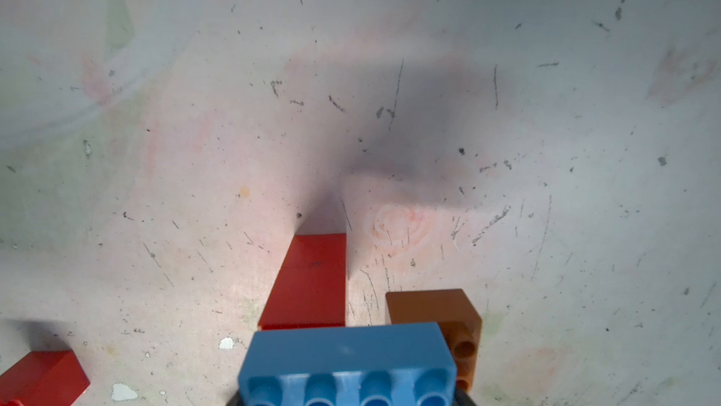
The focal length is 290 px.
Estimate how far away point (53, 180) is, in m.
0.169
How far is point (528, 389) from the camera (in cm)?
22.1
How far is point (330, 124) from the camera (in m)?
0.155
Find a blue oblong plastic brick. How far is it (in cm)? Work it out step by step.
Pixel: (379, 372)
Endpoints: (242, 398), (453, 388)
Size in pixels = √((453 − 242)² + (398 − 388)²) = 211 px
Actual size ≈ 5.9 cm
Depth = focal length × actual size / size in pixels = 290 × 5.9 / 211 = 8.1 cm
